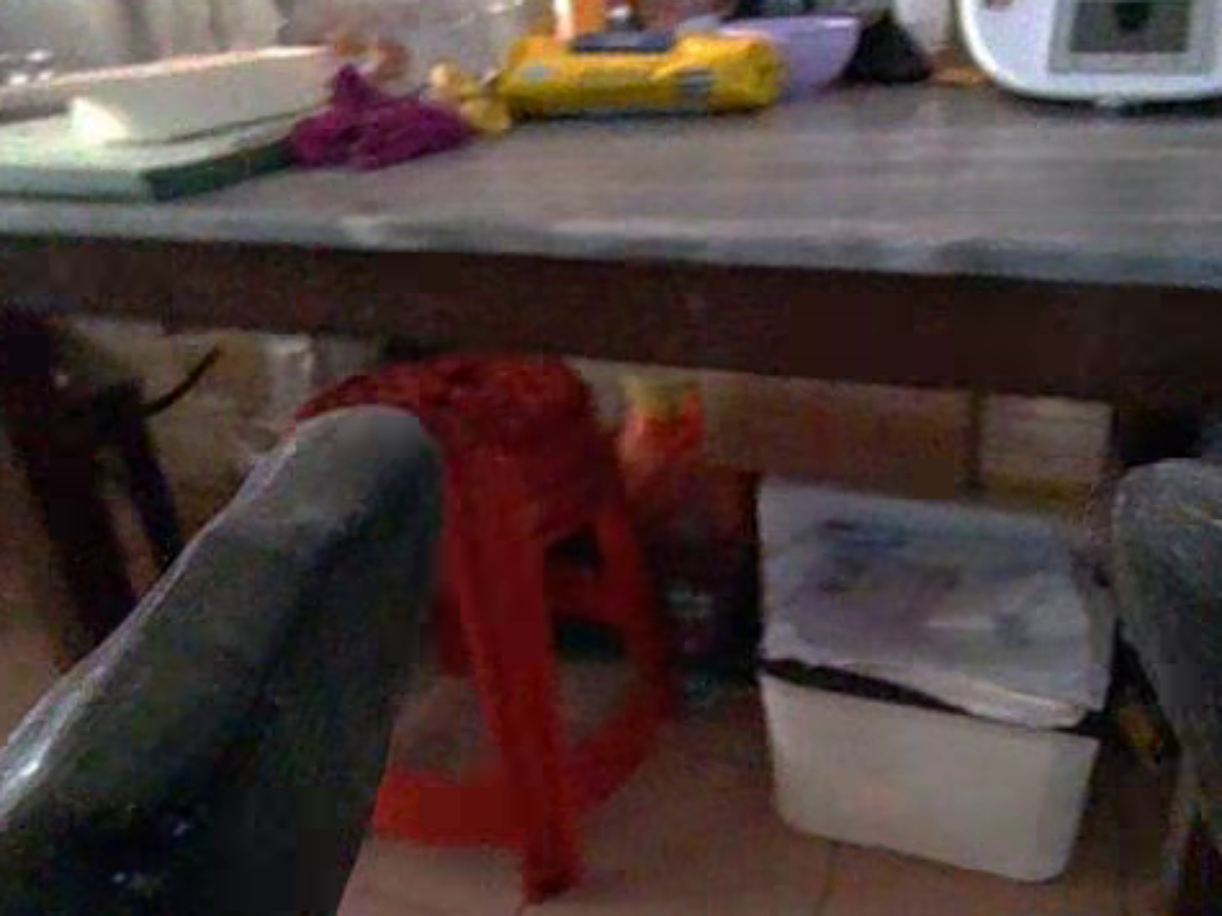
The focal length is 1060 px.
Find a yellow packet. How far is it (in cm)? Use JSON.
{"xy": [636, 73], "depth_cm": 91.2}
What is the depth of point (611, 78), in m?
0.918
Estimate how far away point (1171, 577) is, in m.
0.091
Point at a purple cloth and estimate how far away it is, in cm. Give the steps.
Pixel: (376, 124)
Edges: (310, 117), (464, 117)
Size in the image = 464 − 310 = 154 px
Actual size ≈ 12.1 cm
Depth = focal length × actual size ÷ size in the image = 1060 × 12.1 ÷ 154 = 83.3 cm
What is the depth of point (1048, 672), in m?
0.922
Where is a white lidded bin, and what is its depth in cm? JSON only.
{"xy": [927, 677], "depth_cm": 93.2}
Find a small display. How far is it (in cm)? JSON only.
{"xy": [1133, 29], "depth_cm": 83.8}
